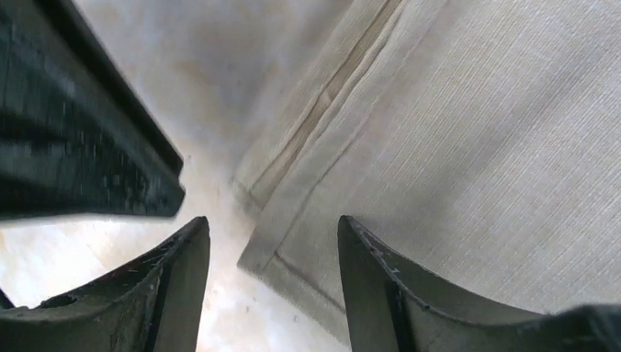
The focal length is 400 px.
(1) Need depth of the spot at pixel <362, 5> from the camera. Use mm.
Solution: 138
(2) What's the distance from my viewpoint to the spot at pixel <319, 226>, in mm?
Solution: 156
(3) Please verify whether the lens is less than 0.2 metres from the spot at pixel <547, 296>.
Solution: Yes.
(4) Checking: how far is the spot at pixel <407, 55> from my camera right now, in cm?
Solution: 13.8
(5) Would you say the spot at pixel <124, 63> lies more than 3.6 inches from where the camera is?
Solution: Yes.
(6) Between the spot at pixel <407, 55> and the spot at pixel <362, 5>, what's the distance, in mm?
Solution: 23
